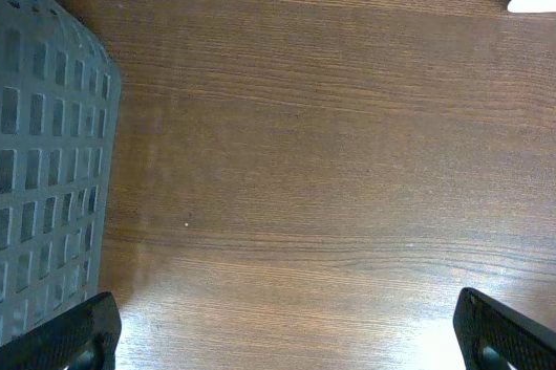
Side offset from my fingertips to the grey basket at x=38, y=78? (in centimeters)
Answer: 16.7 cm left.
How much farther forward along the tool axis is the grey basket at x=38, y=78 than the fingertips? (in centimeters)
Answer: 16.2 cm.
